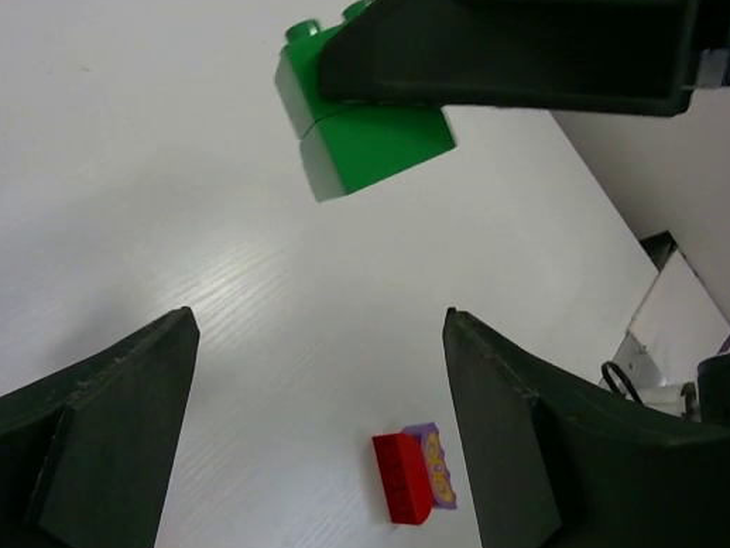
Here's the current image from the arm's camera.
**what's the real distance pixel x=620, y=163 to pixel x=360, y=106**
28.3 inches

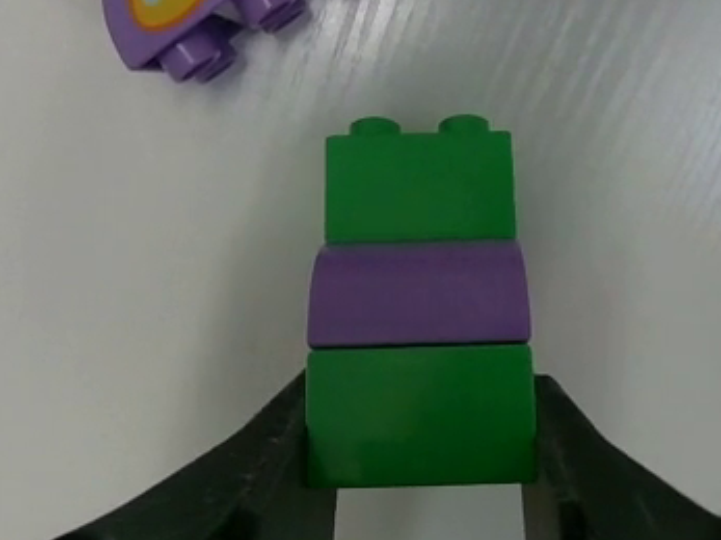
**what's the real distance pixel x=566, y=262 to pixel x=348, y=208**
2.2 inches

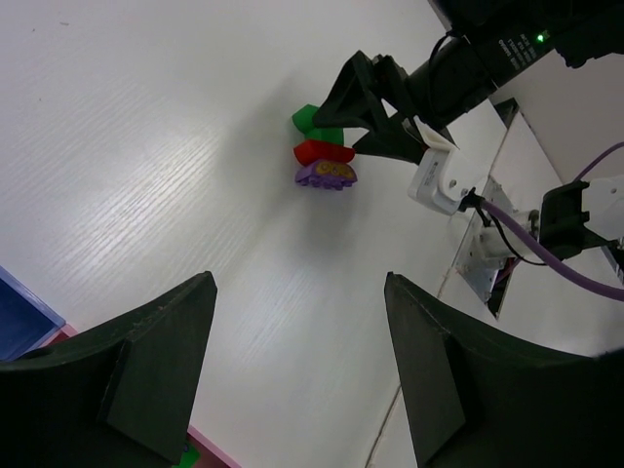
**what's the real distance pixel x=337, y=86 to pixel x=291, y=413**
12.6 inches

